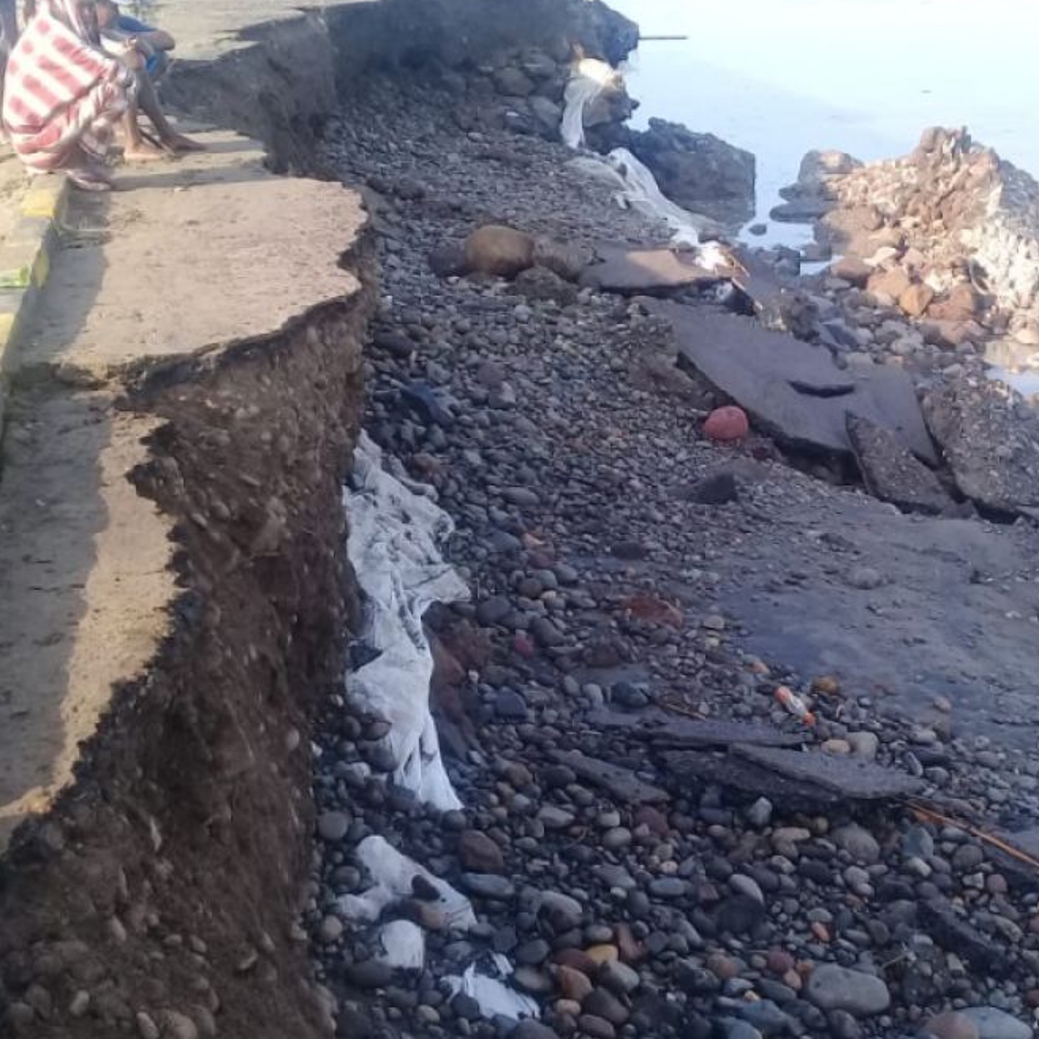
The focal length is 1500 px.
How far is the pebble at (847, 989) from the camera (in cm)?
374.0
